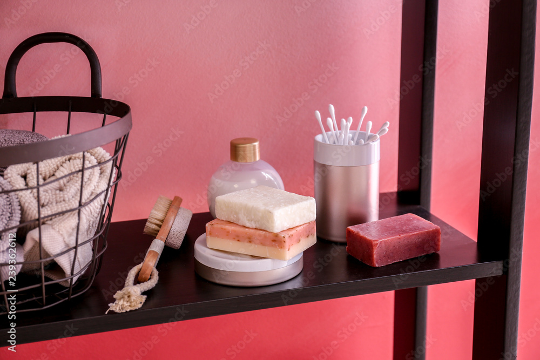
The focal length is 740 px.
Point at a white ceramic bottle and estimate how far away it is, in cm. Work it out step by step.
Position in the image: (242, 171)
Edges: (207, 194), (262, 160)
Size in the image = sqrt((262 - 207)**2 + (194 - 160)**2) = 65 px
Actual size ~ 7.2 cm
Distance = focal length * actual size / size in the image = 740 * 7.2 / 65 = 82.0 cm
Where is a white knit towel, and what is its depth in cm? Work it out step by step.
Position in the image: (58, 203)
Edges: (49, 277), (71, 155)
Size in the image = sqrt((71 - 49)**2 + (277 - 155)**2) = 124 px
Actual size ~ 11.2 cm
Distance = focal length * actual size / size in the image = 740 * 11.2 / 124 = 66.8 cm
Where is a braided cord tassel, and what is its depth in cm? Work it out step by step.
Position in the image: (133, 292)
Edges: (106, 313), (155, 267)
Size in the image = sqrt((155 - 106)**2 + (313 - 267)**2) = 67 px
Actual size ~ 6.2 cm
Distance = focal length * actual size / size in the image = 740 * 6.2 / 67 = 68.5 cm
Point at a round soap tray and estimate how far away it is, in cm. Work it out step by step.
Position in the image: (243, 267)
Edges: (195, 262), (298, 273)
Size in the image = sqrt((298 - 195)**2 + (273 - 262)**2) = 104 px
Actual size ~ 10.1 cm
Distance = focal length * actual size / size in the image = 740 * 10.1 / 104 = 71.9 cm
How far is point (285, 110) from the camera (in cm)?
95.5
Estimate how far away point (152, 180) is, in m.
0.936
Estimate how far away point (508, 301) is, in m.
0.772
